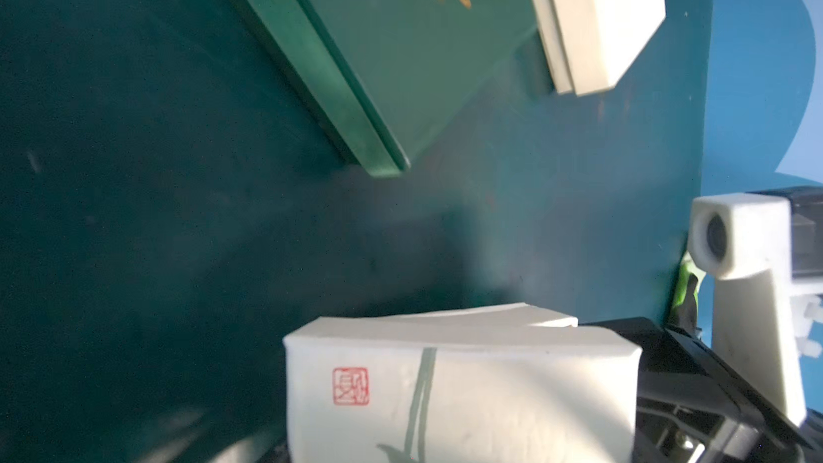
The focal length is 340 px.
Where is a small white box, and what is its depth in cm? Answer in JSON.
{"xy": [469, 419], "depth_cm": 7.5}
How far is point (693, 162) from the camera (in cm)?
42.8
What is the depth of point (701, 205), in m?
0.15
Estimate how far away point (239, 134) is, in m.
0.09
